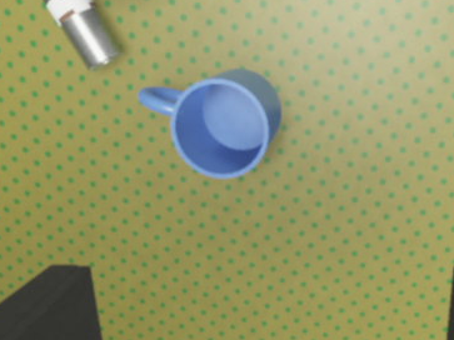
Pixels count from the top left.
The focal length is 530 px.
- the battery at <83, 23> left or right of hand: left
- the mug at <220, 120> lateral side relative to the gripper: left
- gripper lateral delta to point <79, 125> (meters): left 0.201
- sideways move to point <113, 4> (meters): left 0.156
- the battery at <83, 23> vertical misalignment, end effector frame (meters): up 0.069
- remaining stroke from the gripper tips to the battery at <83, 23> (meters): 0.333
